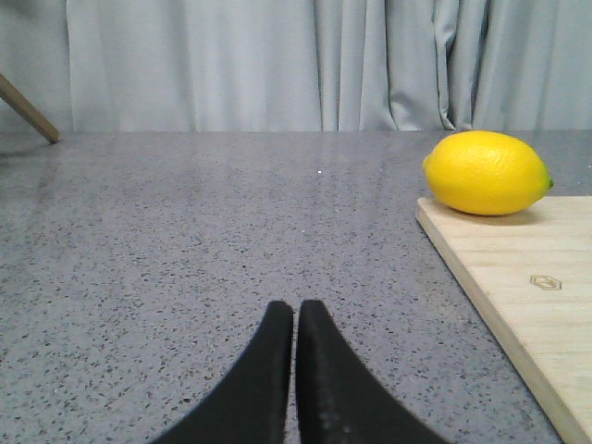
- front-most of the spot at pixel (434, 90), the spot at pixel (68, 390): the spot at pixel (68, 390)
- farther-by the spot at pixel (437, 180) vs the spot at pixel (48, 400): 14 cm
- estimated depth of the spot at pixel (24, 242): 36 cm
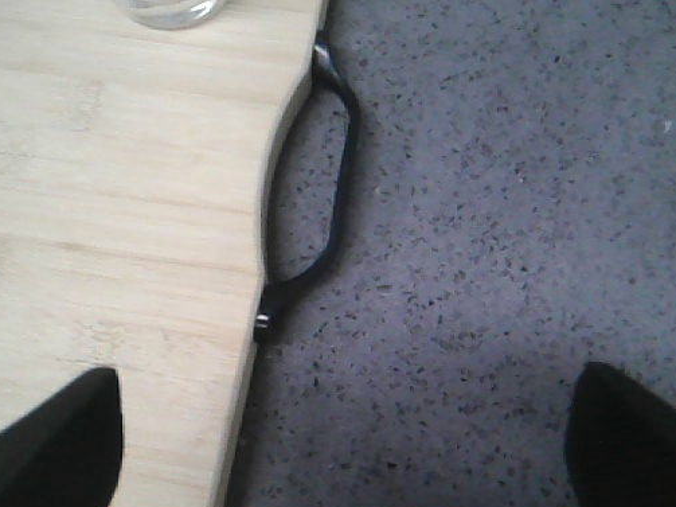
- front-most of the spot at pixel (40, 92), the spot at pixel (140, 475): the spot at pixel (140, 475)
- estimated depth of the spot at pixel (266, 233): 22 cm
